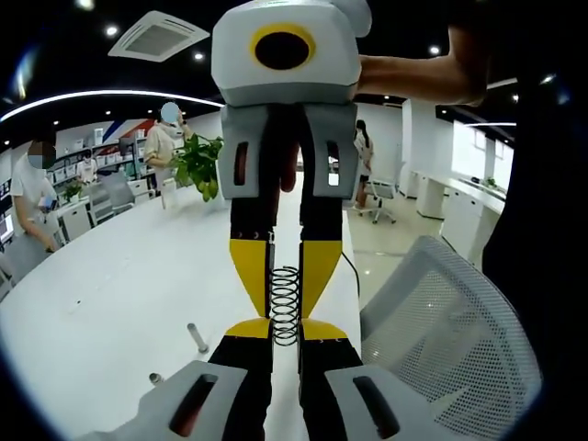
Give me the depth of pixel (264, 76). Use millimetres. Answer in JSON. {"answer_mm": 72}
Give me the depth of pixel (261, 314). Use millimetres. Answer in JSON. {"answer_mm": 100}
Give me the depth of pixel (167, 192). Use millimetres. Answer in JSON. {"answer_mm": 800}
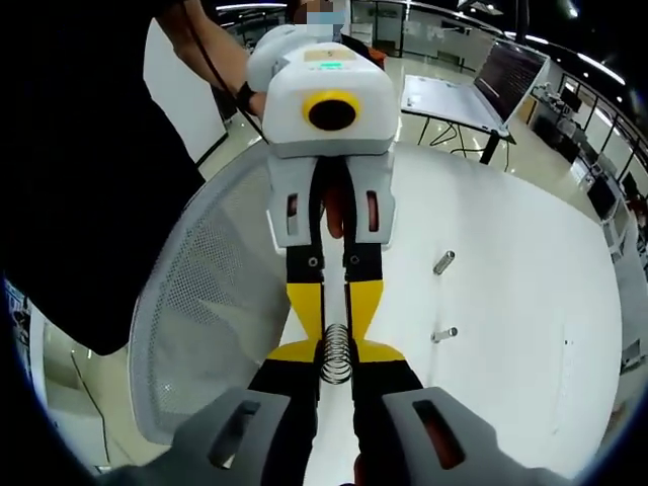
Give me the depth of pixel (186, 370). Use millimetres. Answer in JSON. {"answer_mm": 183}
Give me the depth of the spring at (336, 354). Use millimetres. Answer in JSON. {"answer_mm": 111}
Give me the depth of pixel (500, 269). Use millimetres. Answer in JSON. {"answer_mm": 312}
